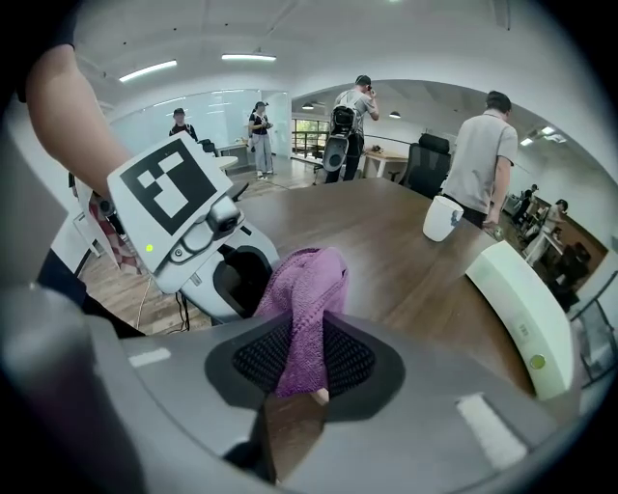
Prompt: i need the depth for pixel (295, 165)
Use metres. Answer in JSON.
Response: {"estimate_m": 4.132}

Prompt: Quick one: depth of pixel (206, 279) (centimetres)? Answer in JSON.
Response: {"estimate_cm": 10.9}

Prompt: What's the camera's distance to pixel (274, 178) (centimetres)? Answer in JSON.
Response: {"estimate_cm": 313.4}

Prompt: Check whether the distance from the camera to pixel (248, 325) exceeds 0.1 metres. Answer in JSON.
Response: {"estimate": false}

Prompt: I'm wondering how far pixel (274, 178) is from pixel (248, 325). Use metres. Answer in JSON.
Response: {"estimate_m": 3.477}

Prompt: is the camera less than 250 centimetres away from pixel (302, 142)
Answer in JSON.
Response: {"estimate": false}

